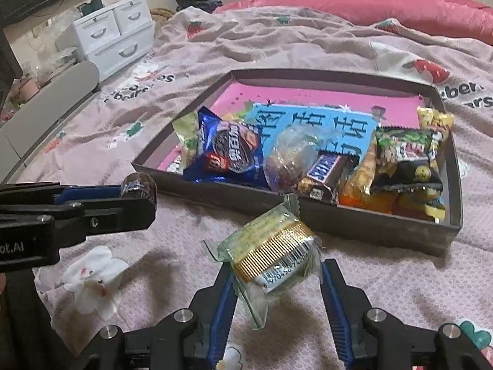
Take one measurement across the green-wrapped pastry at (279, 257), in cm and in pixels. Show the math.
Physical span ≈ 4.0 cm
Edges: (236, 288), (314, 234)
Apparent span = √((314 − 236)² + (288 − 234)²) = 95 px
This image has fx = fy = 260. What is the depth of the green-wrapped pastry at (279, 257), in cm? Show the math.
Distance = focal length × physical span ÷ apparent span = 260 × 4.0 ÷ 95 = 10.9 cm
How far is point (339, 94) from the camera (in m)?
0.32
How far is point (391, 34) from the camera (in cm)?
43.6
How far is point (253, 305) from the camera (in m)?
0.10
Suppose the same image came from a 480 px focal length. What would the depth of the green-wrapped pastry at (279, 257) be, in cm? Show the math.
Distance = focal length × physical span ÷ apparent span = 480 × 4.0 ÷ 95 = 20.2 cm
